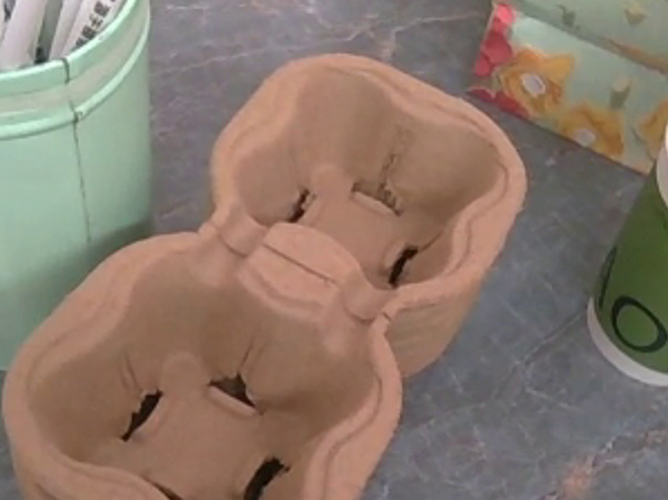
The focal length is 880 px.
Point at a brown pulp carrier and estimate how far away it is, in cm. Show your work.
Location: (260, 364)
Edge pixels: (122, 252), (401, 411)
Span in the image = √((401 - 122)² + (411 - 252)²) = 321 px
Actual span ≈ 10.1 cm
Depth = focal length × actual span / span in the image = 880 × 10.1 / 321 = 27.7 cm
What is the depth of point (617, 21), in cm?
39.9
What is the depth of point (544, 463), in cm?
36.6
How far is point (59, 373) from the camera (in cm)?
25.5
